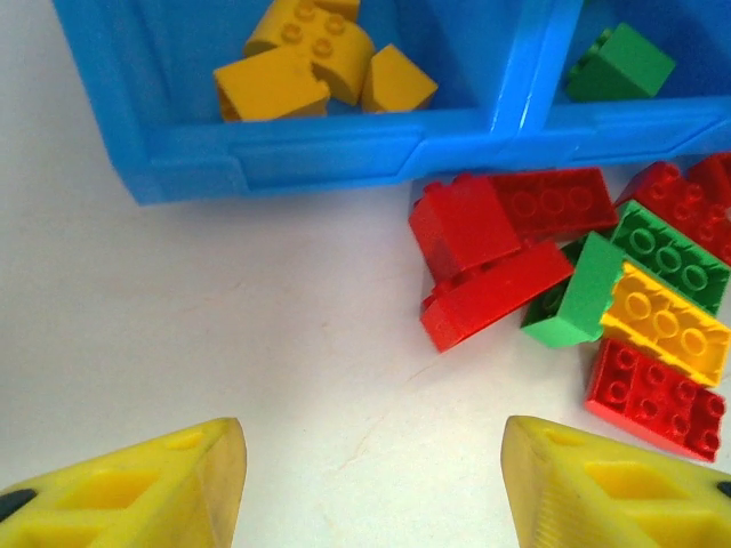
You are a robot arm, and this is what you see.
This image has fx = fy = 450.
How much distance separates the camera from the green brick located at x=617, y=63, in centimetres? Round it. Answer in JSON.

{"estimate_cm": 24}

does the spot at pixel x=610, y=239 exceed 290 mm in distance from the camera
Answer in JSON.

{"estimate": false}

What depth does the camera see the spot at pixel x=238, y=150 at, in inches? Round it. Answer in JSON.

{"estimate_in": 6}

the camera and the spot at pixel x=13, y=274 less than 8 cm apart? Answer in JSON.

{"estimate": false}

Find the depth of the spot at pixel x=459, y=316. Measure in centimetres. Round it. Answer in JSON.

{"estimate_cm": 18}

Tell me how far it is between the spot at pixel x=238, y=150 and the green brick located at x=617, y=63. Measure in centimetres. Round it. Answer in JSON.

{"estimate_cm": 21}

